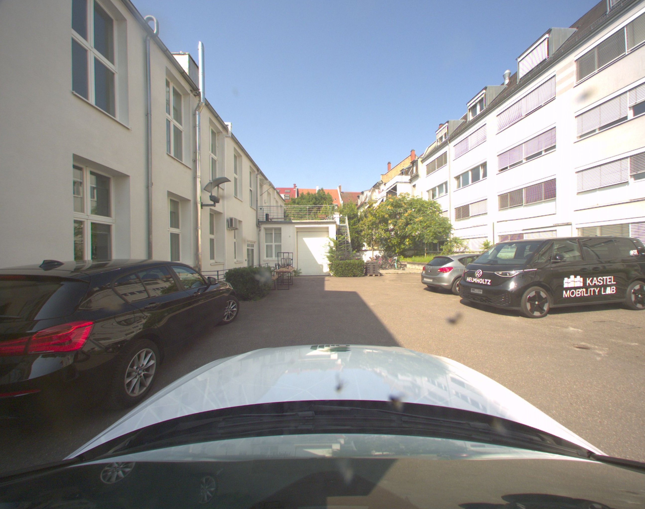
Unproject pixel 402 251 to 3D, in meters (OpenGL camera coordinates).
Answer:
(8.39, 0.12, -26.74)

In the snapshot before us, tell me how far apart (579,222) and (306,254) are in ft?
53.7

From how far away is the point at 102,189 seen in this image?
6.13m

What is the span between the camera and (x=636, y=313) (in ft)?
18.7

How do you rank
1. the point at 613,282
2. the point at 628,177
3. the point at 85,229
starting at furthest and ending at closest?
the point at 628,177
the point at 613,282
the point at 85,229

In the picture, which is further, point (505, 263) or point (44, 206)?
point (505, 263)

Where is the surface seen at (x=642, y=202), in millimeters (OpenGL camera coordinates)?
(14092, 2230, -10789)

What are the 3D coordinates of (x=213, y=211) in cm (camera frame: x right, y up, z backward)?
(-522, 191, -1111)

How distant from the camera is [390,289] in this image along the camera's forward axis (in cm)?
990

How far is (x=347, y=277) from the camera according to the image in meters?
15.5

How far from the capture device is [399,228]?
77.9ft

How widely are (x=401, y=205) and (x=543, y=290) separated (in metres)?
20.0

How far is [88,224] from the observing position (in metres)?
5.47

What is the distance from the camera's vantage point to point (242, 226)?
1457 centimetres

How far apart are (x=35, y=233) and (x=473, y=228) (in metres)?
24.9

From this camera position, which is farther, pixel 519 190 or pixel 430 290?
pixel 519 190

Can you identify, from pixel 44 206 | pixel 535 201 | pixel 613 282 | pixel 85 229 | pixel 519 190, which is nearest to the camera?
pixel 44 206

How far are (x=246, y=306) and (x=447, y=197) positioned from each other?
2444 cm

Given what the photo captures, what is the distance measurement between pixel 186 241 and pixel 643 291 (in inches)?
536

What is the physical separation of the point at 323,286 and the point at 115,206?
7.57m

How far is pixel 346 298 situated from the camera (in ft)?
26.0

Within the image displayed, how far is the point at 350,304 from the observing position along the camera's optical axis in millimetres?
7013
